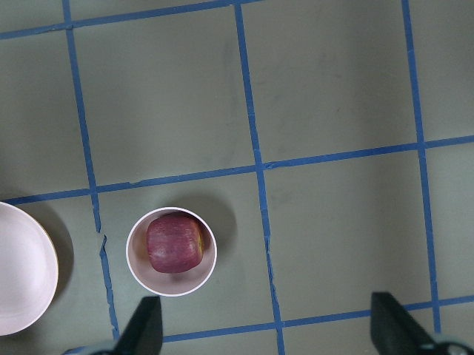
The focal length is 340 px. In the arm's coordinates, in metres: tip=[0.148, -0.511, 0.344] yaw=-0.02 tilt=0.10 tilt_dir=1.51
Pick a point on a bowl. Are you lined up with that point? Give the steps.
Bowl: at (172, 285)
Going straight down, the gripper lands at: (248, 217)
Error right in the picture ≈ -0.111 m
Error up in the picture ≈ -0.091 m
Picture right, in the arm's axes = (cos(yaw), sin(yaw)) = (cos(-0.02), sin(-0.02)) = (1.000, -0.020)
Picture up, in the arm's axes = (-sin(yaw), cos(yaw)) = (0.020, 1.000)
Move = error right × picture right + error up × picture up = -0.111 × (1.000, -0.020) + (-0.091) × (0.020, 1.000) = (-0.113, -0.089) m
New position = tip + move = (0.148, -0.511) + (-0.113, -0.089) = (0.035, -0.600) m
Distance to move = √((-0.113)² + (-0.089)²) = 0.144 m
Lined up (within 0.02 m)? 0.144 ≥ 0.02, so no
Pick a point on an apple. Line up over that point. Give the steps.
Apple: at (175, 243)
Going straight down, the gripper lands at: (248, 217)
Error right in the picture ≈ -0.099 m
Error up in the picture ≈ -0.027 m
Picture right, in the arm's axes = (cos(yaw), sin(yaw)) = (cos(-0.02), sin(-0.02)) = (1.000, -0.020)
Picture up, in the arm's axes = (-sin(yaw), cos(yaw)) = (0.020, 1.000)
Move = error right × picture right + error up × picture up = -0.099 × (1.000, -0.020) + (-0.027) × (0.020, 1.000) = (-0.100, -0.025) m
New position = tip + move = (0.148, -0.511) + (-0.100, -0.025) = (0.048, -0.536) m
Distance to move = √((-0.100)² + (-0.025)²) = 0.103 m
Lined up before moving (within 0.02 m)? 0.103 ≥ 0.02, so no
